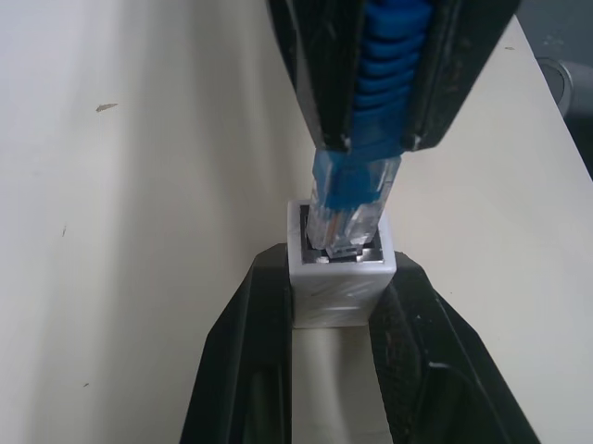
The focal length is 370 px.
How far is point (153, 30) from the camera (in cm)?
14.3
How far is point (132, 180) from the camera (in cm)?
11.2
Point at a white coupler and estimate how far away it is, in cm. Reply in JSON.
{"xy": [339, 277], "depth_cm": 7.2}
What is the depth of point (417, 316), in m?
0.07
